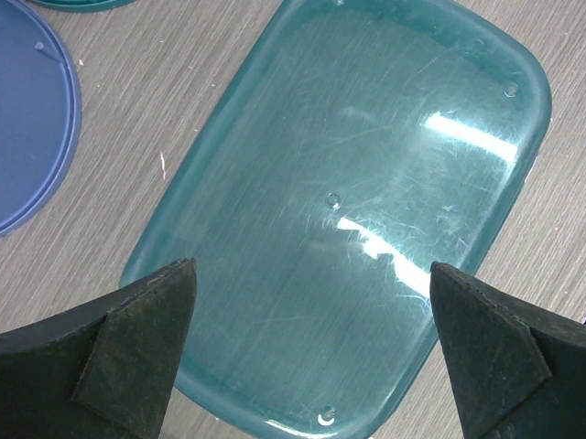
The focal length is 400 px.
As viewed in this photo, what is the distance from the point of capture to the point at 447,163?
24.5 cm

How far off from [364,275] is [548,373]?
17.4cm

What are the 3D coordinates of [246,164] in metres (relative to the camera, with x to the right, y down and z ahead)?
(-0.029, -0.036, 0.259)

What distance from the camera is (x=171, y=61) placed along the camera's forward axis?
359 millimetres

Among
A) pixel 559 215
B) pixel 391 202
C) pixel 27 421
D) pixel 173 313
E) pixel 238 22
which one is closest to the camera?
pixel 27 421

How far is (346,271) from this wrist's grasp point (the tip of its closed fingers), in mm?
101

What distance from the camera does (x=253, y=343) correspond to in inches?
9.88

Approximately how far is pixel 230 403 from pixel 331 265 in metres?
0.110

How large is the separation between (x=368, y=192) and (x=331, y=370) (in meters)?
0.114

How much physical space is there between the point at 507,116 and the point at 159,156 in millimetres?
277

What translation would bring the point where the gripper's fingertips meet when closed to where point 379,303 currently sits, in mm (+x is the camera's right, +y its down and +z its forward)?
(47, 33, 94)

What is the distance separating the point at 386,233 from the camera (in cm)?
24.5

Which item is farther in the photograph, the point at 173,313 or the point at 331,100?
the point at 331,100

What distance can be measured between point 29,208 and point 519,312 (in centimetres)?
38.9

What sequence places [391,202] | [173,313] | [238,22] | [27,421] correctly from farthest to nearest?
[238,22] → [391,202] → [173,313] → [27,421]

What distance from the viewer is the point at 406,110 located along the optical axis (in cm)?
24.9

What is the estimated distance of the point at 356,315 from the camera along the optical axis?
244 millimetres

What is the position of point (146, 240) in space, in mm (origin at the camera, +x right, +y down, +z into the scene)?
(-95, 14, 266)

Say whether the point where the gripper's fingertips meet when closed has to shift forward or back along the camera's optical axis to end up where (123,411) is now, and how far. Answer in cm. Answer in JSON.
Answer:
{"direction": "back", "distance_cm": 5.2}

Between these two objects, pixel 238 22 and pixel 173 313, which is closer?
pixel 173 313

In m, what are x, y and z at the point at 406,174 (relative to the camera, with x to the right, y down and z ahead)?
(0.072, -0.029, 0.246)

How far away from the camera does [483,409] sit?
98 millimetres

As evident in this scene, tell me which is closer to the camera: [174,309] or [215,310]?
[174,309]

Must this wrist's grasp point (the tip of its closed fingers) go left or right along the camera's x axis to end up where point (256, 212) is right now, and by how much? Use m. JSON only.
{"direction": "left", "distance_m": 0.030}

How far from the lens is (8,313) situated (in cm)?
35.9

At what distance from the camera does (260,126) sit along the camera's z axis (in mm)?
259

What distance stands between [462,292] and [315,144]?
0.528 feet
